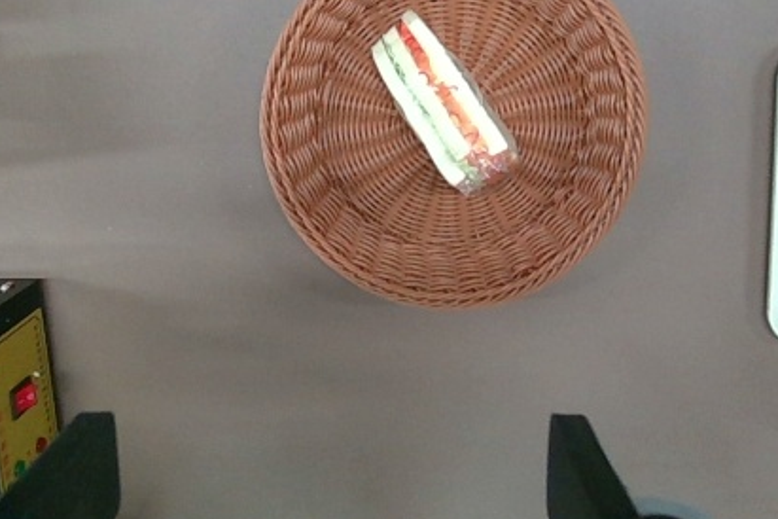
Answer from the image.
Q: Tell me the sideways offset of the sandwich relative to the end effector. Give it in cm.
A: 5 right
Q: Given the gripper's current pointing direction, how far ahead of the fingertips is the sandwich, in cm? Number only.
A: 36
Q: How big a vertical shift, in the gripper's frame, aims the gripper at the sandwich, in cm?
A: 5 up
